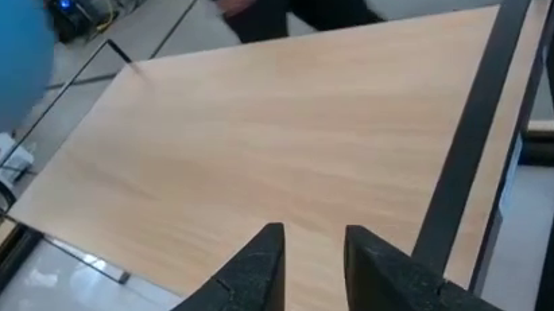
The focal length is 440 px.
- How far does pixel column 206, row 147 sit from pixel column 386, row 154? Answer in m. A rough figure will do.
- 0.13 m
- Which of pixel column 433, row 237 and pixel column 178, row 294 is the camera farther from?
- Pixel column 178, row 294
- Who is nearer to the camera, pixel column 386, row 154 or pixel column 57, row 237?
- Pixel column 386, row 154
- How much distance separates the camera from pixel column 0, row 275? Answer in m. A rough figure will do.
- 0.63 m
- Check: pixel column 289, row 151 nearer than 0.11 m to camera? Write 1 for yes and 0 for no.
- 0
- Is pixel column 206, row 147 more distant from the camera than 0.2 m? Write 1 for yes and 0 for no.
- 1
- For the log: distance between pixel column 178, row 294 and pixel column 433, row 237? Answer in m. A rough figure will do.
- 0.14 m
